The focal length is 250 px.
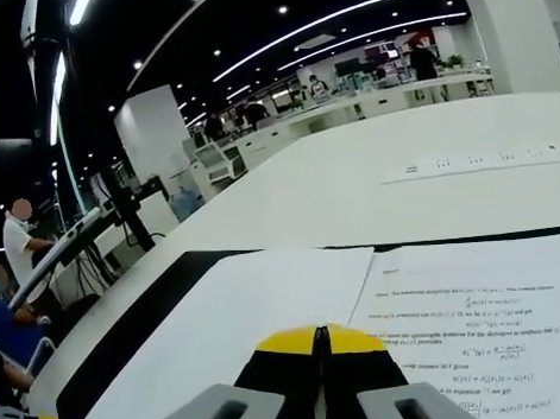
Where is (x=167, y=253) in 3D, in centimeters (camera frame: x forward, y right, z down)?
(40.2, -19.9, 7.3)

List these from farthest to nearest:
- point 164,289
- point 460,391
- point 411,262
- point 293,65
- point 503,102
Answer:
point 293,65 → point 503,102 → point 164,289 → point 411,262 → point 460,391

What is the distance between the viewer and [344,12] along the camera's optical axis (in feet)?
11.903

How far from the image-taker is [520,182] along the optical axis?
0.500ft

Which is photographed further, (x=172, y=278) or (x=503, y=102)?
(x=503, y=102)

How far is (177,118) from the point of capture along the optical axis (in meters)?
4.554

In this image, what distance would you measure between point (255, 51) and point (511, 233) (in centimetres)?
569.8

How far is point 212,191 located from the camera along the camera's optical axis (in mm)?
3340

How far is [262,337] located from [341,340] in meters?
0.069

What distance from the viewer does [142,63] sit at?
3.063 meters

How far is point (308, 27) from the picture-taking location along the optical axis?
4.108m

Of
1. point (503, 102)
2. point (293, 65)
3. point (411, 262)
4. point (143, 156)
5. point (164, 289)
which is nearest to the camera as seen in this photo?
point (411, 262)

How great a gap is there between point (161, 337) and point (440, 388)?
217mm

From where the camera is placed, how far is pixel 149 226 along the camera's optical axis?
183.2 centimetres

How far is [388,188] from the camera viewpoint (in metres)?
0.262

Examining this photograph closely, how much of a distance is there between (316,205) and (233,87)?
6144 mm

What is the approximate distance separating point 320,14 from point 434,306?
5343 millimetres

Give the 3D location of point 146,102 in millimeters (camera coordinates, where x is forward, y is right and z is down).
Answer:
(4055, -2633, -2049)

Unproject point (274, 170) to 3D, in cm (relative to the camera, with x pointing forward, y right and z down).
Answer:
(60.9, -1.5, -9.6)

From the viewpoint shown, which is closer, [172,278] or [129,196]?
[172,278]

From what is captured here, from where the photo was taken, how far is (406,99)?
1.730 m

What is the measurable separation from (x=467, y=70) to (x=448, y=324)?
509.8 cm

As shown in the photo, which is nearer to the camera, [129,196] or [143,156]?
[129,196]
